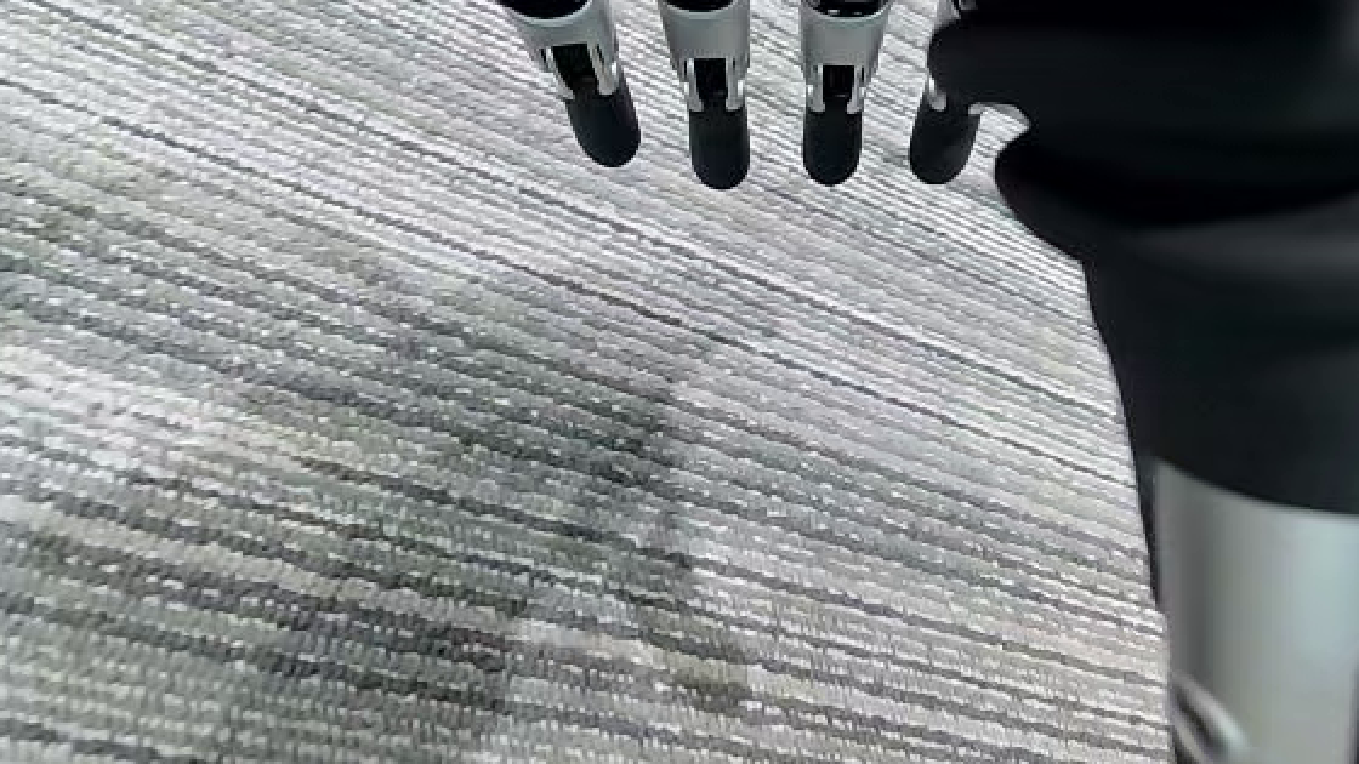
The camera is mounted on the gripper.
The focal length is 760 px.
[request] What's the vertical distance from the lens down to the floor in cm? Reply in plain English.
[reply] It's 23.2 cm up.
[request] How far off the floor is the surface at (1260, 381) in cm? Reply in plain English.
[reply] Its height is 19.9 cm.
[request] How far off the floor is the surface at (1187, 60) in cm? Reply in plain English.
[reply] Its height is 20.9 cm.
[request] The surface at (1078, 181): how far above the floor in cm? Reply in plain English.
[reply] Its height is 19.6 cm.
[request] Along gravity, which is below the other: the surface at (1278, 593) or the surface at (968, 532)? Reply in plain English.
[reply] It's the surface at (968, 532).
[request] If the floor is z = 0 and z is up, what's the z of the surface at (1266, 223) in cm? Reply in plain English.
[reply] Its height is 20.6 cm.
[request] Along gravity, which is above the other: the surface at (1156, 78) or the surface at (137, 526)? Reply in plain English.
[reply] It's the surface at (1156, 78).
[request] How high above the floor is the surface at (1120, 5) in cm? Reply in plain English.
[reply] It's 20.7 cm up.
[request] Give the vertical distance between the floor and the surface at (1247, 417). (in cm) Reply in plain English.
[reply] It's 19.7 cm up.
